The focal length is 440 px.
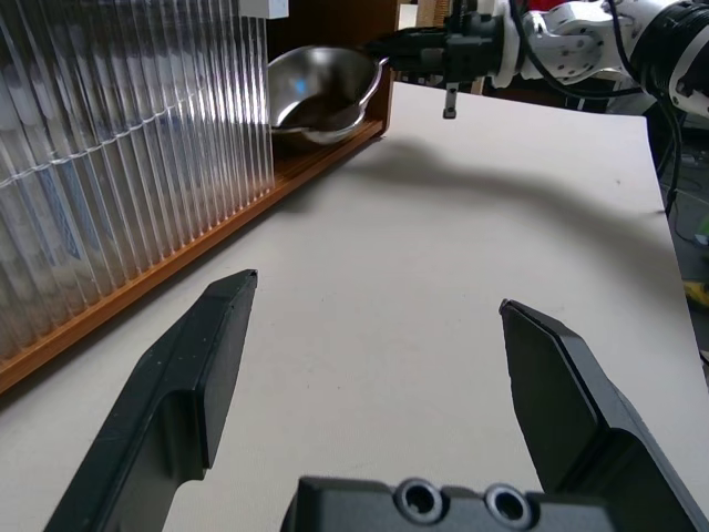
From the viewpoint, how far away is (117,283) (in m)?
0.240

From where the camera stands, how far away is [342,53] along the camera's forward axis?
388 millimetres

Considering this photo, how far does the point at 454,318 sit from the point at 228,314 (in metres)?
0.198

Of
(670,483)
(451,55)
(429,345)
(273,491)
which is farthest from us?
(451,55)

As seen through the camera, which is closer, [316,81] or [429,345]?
[429,345]

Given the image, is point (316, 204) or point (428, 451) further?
point (316, 204)

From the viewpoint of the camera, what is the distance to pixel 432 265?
30.4cm

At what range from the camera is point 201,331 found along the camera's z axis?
3.07 inches

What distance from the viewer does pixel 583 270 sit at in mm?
306

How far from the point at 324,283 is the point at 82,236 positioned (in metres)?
0.137

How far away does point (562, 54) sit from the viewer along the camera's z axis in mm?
356

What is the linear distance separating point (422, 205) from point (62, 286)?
26.4 cm

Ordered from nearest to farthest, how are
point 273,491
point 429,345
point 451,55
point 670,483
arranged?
1. point 670,483
2. point 273,491
3. point 429,345
4. point 451,55

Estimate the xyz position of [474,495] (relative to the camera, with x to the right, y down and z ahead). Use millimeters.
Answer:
(17, 32, 60)

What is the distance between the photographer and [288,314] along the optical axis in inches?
10.18

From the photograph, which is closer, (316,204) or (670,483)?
(670,483)

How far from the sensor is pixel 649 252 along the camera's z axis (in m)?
0.329

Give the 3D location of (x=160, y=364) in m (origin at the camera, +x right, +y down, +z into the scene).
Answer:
(-0.032, 0.016, 0.072)

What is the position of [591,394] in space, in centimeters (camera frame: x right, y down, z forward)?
(4.0, 2.2, 7.4)

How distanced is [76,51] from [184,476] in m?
0.189

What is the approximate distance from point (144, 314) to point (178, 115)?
0.115 metres

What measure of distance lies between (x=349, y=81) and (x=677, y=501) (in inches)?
15.41

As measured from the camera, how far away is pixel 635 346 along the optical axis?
248 mm
